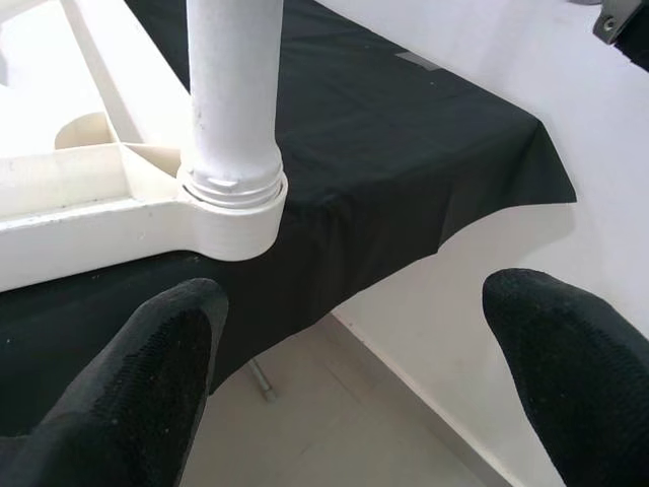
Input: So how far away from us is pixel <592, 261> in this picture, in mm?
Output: 556 mm from the camera.
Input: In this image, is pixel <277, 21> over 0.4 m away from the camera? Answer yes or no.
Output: No
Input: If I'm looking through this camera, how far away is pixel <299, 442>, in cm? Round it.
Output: Maybe 86 cm.
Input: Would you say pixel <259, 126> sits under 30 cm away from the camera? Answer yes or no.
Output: Yes
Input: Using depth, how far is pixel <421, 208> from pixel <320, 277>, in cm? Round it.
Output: They're about 14 cm apart.
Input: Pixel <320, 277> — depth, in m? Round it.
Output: Around 0.34 m.
